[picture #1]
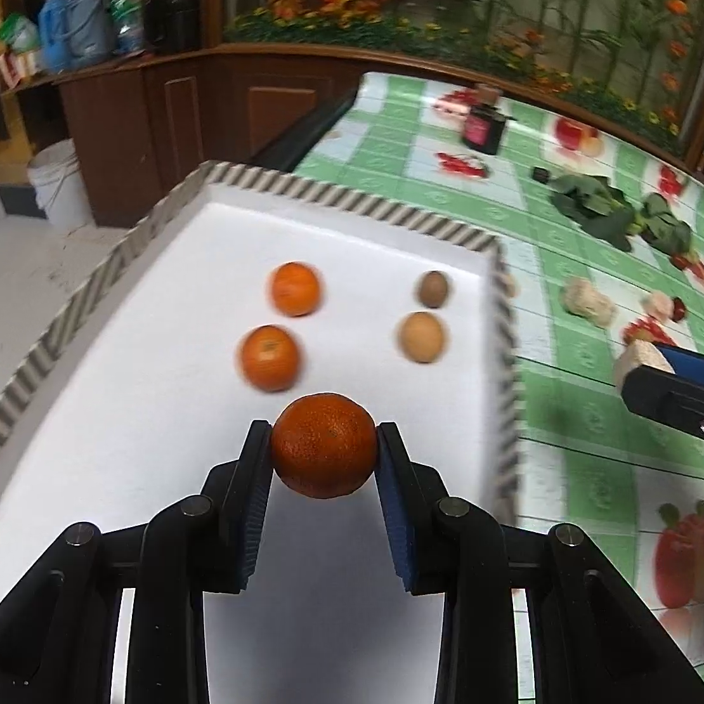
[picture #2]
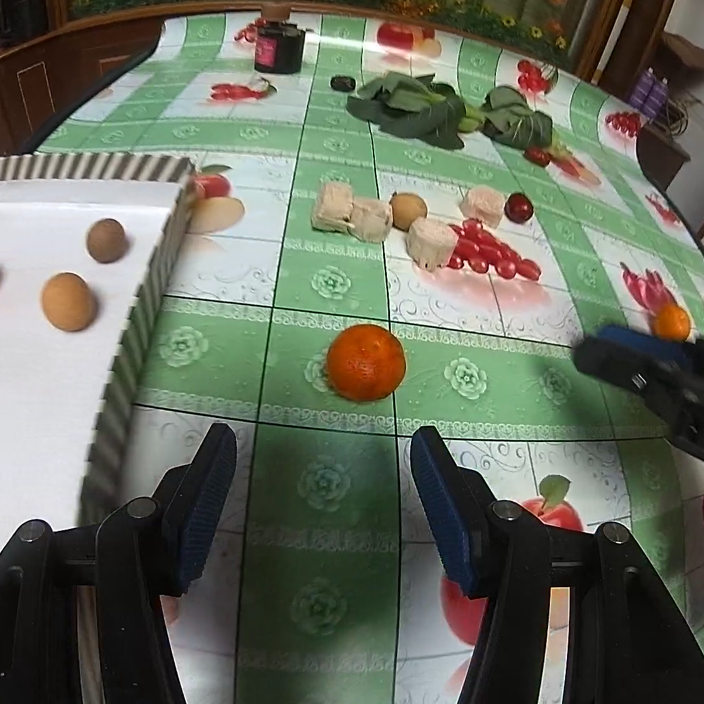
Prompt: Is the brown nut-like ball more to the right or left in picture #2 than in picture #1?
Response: left

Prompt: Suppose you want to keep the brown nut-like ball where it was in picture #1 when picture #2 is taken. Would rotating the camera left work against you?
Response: no

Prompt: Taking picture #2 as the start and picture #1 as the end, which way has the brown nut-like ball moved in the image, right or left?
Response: right

